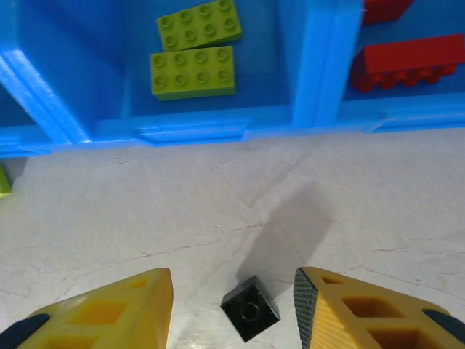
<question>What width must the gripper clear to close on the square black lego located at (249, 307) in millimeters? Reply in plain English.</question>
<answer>32 mm wide.</answer>
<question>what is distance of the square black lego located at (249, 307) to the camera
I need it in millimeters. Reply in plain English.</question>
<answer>That's 204 mm.</answer>
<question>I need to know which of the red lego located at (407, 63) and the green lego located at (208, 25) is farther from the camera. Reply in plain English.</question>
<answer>That would be the green lego.</answer>
